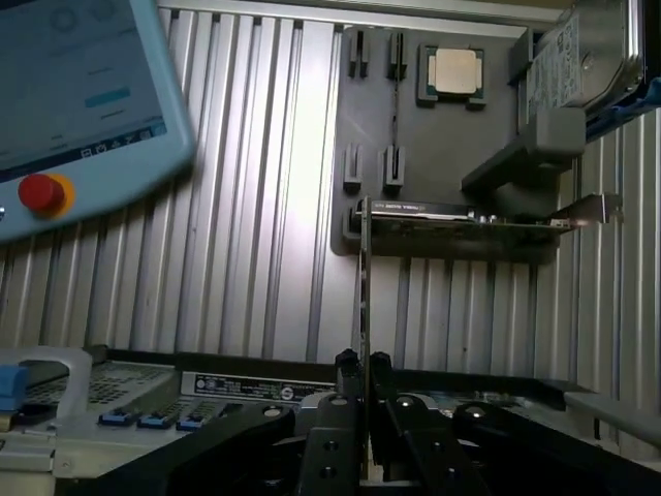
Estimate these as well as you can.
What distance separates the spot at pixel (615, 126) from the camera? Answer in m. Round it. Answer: 0.26 m
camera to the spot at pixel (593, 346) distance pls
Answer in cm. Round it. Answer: 37 cm
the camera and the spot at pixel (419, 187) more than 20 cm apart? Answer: yes
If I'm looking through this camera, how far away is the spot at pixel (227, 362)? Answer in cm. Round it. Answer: 35 cm
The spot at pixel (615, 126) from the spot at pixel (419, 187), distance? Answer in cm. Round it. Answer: 15 cm
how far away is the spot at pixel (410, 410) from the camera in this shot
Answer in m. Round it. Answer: 0.11 m
